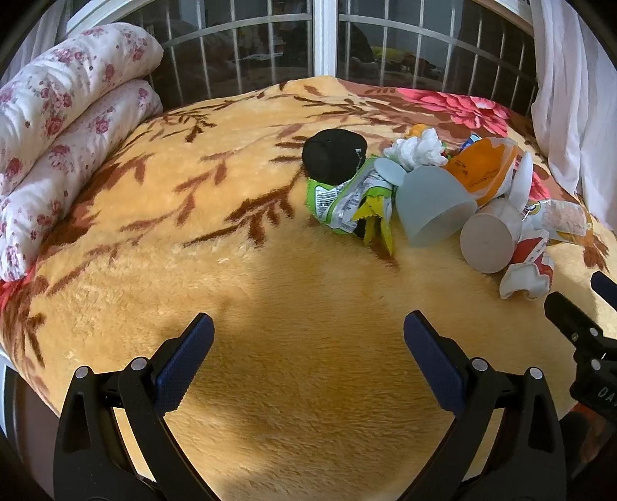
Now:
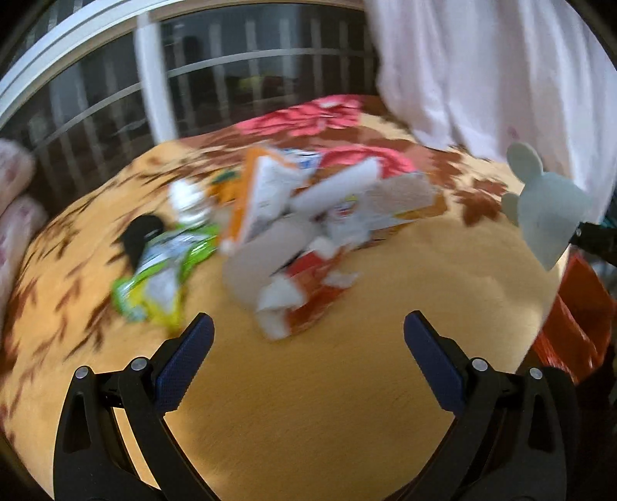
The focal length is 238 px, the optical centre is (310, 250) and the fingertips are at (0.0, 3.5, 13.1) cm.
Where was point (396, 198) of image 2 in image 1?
[562, 218]
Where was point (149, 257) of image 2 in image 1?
[378, 176]
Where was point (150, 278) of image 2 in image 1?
[384, 198]
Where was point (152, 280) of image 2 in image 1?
[387, 199]
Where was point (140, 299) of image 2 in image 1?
[373, 213]
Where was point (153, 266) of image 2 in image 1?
[386, 185]
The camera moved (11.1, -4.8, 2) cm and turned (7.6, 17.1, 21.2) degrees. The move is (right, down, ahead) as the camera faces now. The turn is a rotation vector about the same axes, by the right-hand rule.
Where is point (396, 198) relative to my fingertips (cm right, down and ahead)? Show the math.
In image 1: (562, 218)
Lens distortion: too large to triangulate
Estimated depth ≈ 19.0 cm
Right of the camera ≈ 7.3 cm
Down from the camera ≈ -4.4 cm
From the fingertips = (right, down, depth) - fingertips = (7.3, -4.4, 19.0) - (0.0, 3.5, 13.1) = (7.3, -7.9, 5.9) cm
Would closing now pinch that exact spot? no
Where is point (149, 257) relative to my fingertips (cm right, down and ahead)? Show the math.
In image 1: (378, 176)
Lens distortion: too large to triangulate
Estimated depth ≈ 16.2 cm
Right of the camera ≈ -13.2 cm
Down from the camera ≈ 0.6 cm
From the fingertips = (right, down, depth) - fingertips = (-13.2, 0.6, 16.2) - (0.0, 3.5, 13.1) = (-13.2, -2.9, 3.1) cm
Would closing now pinch that exact spot? no
